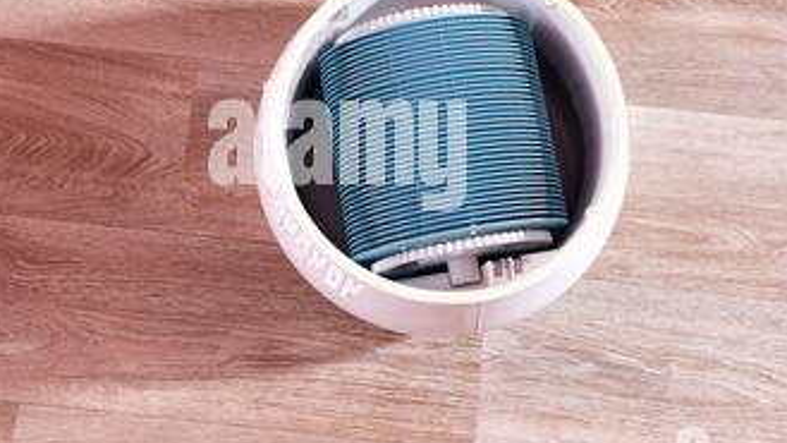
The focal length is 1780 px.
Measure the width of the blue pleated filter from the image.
19 cm
